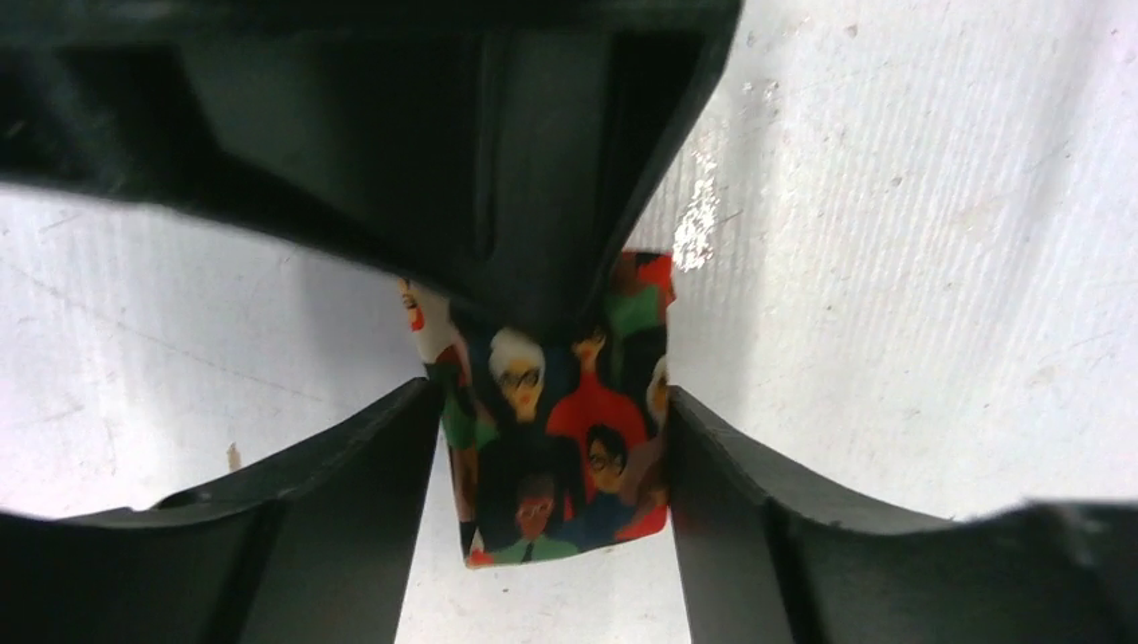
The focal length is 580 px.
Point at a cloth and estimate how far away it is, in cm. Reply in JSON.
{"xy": [554, 408], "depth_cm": 11.8}
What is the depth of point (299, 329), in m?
0.15
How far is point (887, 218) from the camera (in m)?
0.15
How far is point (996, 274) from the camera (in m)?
0.16
